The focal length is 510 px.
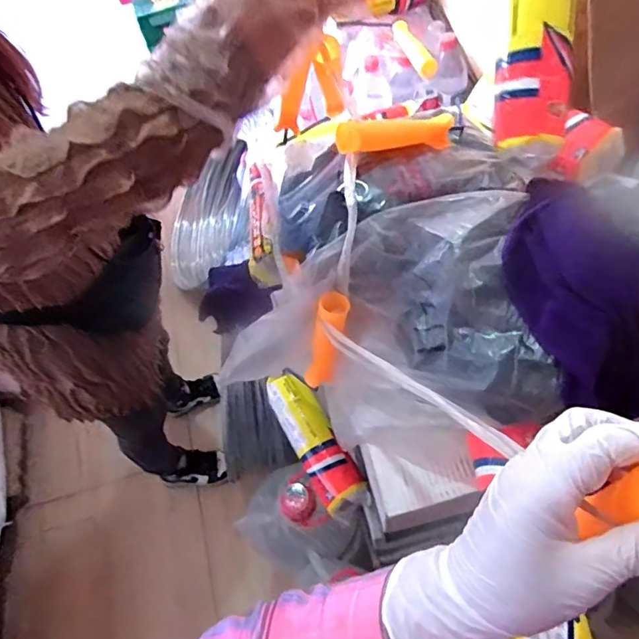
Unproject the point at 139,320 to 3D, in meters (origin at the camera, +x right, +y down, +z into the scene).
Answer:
(-0.304, 0.003, 0.897)

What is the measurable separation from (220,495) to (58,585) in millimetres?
565

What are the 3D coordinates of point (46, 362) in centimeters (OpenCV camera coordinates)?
(-41.9, 6.7, 82.1)

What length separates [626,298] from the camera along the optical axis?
1.392 feet

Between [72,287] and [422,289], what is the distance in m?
0.553

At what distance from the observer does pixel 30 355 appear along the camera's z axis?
832 millimetres

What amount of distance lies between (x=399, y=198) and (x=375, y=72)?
529 mm

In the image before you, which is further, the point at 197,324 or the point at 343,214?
the point at 197,324

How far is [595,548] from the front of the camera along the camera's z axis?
230 mm

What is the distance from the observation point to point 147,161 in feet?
1.330

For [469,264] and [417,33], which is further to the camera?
[417,33]

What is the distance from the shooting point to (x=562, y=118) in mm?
447

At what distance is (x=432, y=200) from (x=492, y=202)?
0.205 ft

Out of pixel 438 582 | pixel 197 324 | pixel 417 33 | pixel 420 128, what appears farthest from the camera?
pixel 197 324

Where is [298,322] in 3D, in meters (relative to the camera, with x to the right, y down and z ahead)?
(-0.022, 0.004, 0.575)

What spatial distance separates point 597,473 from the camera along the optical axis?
0.226 metres

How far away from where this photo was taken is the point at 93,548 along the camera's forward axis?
5.079ft

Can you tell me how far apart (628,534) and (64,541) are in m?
1.679

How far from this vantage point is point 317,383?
2.132 ft

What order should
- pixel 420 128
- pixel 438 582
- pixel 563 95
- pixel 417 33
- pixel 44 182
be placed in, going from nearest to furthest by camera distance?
pixel 438 582 → pixel 44 182 → pixel 563 95 → pixel 420 128 → pixel 417 33

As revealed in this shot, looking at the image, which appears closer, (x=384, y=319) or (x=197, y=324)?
(x=384, y=319)

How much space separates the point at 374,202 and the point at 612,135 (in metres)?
0.291

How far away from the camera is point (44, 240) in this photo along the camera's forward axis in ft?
1.356
